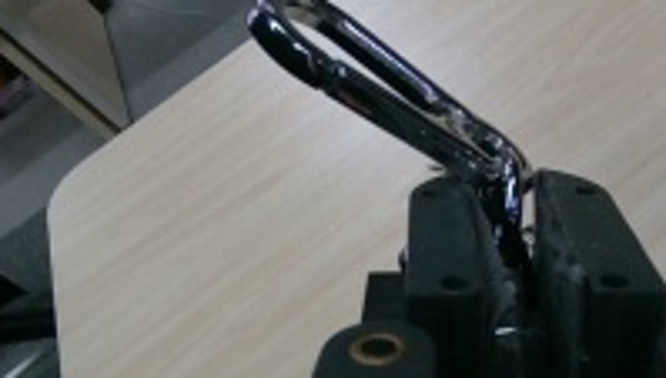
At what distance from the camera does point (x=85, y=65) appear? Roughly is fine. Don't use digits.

One hundred sixty-nine centimetres

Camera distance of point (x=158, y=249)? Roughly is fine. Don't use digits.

Thirty-four centimetres

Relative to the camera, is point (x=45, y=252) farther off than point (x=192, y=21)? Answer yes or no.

No

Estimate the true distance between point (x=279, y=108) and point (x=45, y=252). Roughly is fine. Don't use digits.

One hundred thirty-four centimetres

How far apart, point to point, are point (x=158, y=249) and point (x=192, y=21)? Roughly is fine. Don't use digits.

One hundred fifty-eight centimetres

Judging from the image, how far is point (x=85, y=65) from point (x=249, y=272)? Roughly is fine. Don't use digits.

One hundred fifty centimetres

